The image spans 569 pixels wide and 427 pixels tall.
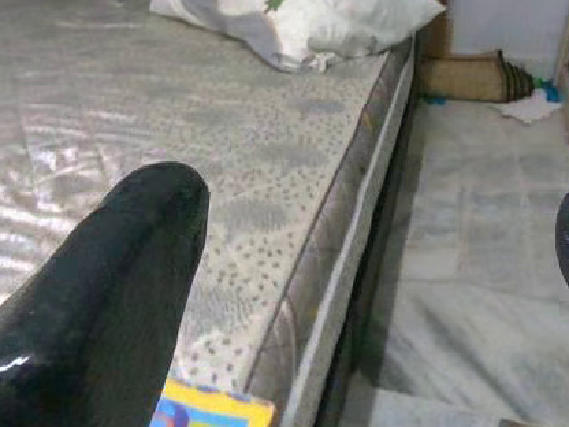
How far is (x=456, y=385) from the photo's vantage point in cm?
97.4

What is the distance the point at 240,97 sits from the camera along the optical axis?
990 millimetres

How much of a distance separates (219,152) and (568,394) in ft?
2.35

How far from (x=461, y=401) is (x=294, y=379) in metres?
0.47

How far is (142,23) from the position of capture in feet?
4.35

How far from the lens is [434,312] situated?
1097mm

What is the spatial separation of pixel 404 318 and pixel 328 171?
429 mm

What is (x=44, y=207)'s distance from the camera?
0.78 m

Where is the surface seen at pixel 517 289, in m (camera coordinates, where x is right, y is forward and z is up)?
(0.480, 1.124, -0.157)

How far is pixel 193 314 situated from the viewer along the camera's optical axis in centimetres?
61.2

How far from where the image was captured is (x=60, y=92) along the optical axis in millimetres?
1051

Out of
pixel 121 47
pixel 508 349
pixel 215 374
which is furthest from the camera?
pixel 121 47

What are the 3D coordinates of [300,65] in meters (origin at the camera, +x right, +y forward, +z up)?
(0.030, 1.045, 0.281)

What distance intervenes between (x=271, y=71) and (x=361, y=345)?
0.54 metres

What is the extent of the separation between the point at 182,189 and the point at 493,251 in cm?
121.9

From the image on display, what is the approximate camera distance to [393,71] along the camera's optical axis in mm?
1099

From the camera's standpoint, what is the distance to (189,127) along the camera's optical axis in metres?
0.92

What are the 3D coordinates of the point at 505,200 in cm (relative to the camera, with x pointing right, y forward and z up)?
(54.7, 134.1, 3.1)

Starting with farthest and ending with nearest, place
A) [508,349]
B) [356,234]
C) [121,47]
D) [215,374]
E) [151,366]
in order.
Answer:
[121,47], [508,349], [356,234], [215,374], [151,366]

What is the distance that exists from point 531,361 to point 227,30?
88.3 cm

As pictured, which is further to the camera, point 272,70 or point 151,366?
point 272,70

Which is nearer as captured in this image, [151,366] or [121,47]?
[151,366]

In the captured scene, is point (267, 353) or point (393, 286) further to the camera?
point (393, 286)
